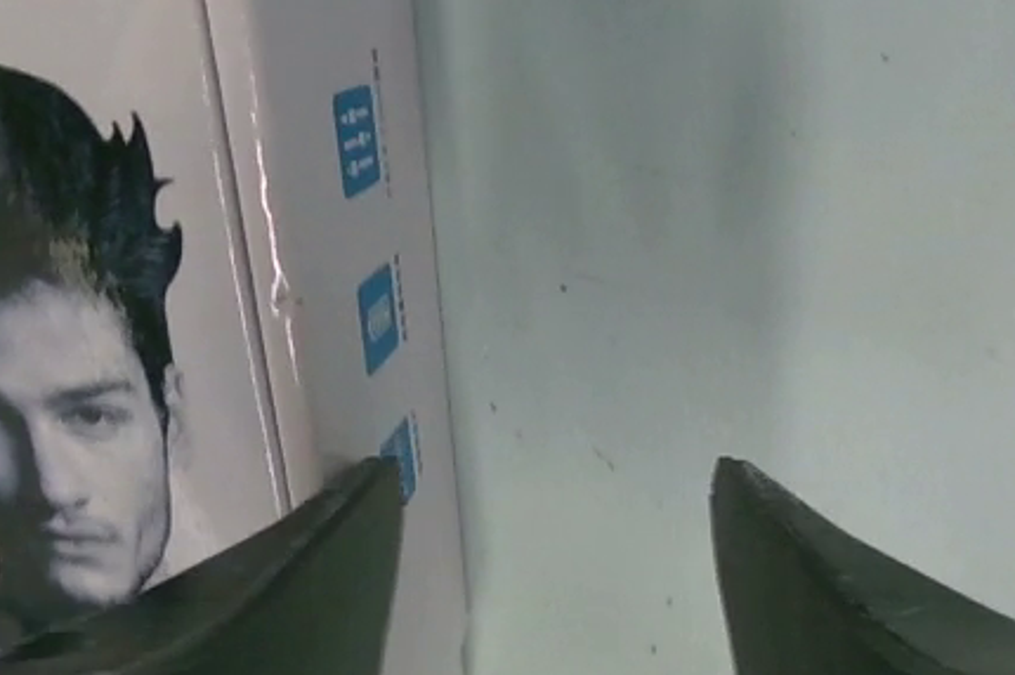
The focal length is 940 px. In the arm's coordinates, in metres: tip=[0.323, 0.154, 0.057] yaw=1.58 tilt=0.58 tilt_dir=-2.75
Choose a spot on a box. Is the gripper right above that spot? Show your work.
Box: at (116, 256)
Going straight down, the gripper lands at: (611, 383)
Error right in the picture ≈ -0.056 m
Error up in the picture ≈ 0.040 m
Picture right, in the arm's axes = (cos(yaw), sin(yaw)) = (cos(1.58), sin(1.58)) = (-0.009, 1.000)
Picture up, in the arm's axes = (-sin(yaw), cos(yaw)) = (-1.000, -0.009)
Move = error right · picture right + error up · picture up = -0.056 · (-0.009, 1.000) + 0.040 · (-1.000, -0.009) = (-0.039, -0.056) m
Target = tip + move = (0.323, 0.154) + (-0.039, -0.056) = (0.284, 0.098) m
Distance to move = √((-0.039)² + (-0.056)²) = 0.068 m
Lined up (within 0.02 m)? 0.068 ≥ 0.02, so no
